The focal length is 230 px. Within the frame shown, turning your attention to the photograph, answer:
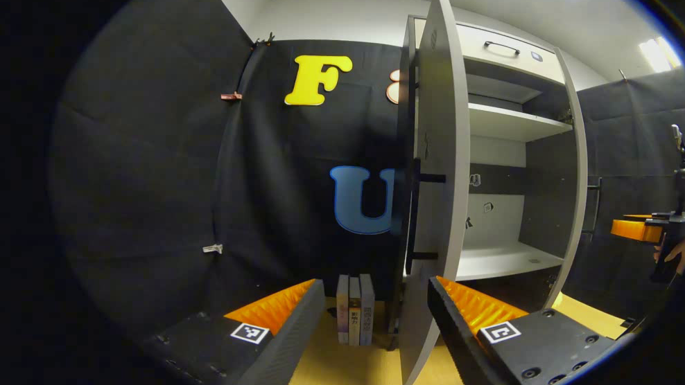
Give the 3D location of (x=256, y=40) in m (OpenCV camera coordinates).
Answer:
(-0.493, -0.872, 0.836)

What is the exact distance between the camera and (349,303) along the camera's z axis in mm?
609

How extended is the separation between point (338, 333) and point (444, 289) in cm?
70.3

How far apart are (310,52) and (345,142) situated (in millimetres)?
575

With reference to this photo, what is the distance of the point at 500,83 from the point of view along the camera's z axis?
1.608 feet

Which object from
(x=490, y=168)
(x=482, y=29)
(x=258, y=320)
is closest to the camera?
(x=258, y=320)

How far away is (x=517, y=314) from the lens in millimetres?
69

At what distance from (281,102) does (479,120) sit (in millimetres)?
789

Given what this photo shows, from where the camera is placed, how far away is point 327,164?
36.69 inches

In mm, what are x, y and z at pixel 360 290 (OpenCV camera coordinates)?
(45, 353, 639)

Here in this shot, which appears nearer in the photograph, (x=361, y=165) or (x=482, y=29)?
(x=482, y=29)

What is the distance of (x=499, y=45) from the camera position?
37.2 centimetres

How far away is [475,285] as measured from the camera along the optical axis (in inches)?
27.02

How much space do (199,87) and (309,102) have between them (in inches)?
19.30

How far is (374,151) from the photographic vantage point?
3.090 feet

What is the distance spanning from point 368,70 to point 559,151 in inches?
36.33

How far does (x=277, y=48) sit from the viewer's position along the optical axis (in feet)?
2.841

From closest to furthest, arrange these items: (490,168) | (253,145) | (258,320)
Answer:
(258,320)
(490,168)
(253,145)

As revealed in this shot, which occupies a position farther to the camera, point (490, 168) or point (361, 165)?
point (361, 165)

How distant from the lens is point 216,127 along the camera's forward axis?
0.744 meters

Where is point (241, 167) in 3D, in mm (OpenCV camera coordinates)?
(-425, -108, 857)

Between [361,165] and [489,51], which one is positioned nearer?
[489,51]

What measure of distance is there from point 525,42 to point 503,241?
2.724ft
